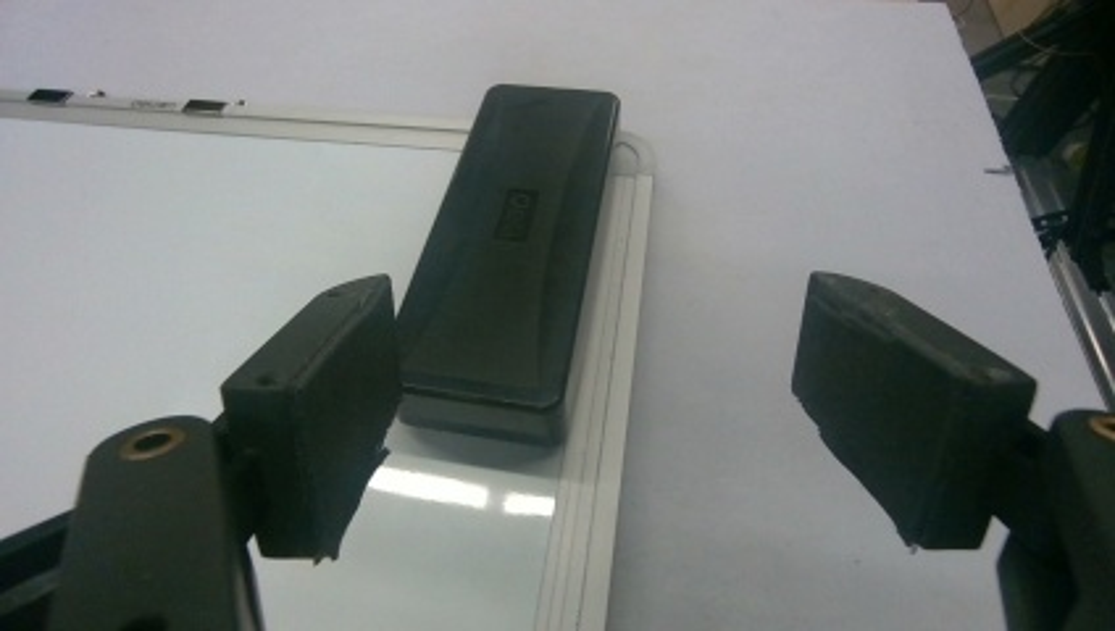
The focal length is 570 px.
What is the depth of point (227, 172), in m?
0.237
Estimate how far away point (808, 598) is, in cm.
14.7
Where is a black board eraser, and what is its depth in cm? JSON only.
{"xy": [490, 314], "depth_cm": 15.7}
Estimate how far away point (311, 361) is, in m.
0.073
